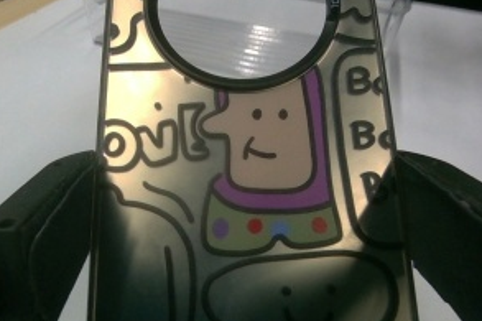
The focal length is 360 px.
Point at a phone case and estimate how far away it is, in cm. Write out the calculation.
Location: (249, 249)
Edges: (97, 148), (393, 148)
Span in pixels = 393 - 97 = 296 px
Physical span ≈ 7.2 cm
Depth = focal length × physical span / span in pixels = 360 × 7.2 / 296 = 8.8 cm
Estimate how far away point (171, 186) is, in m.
0.084
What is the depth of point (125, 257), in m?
0.079
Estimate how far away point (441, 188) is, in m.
0.072
